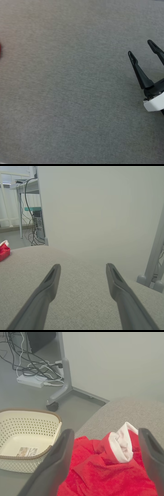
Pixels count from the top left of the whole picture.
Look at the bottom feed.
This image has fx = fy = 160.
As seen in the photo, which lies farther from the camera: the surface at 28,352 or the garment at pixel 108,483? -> the surface at 28,352
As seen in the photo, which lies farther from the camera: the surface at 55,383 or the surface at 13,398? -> the surface at 55,383
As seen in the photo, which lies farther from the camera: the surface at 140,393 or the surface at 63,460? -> the surface at 140,393
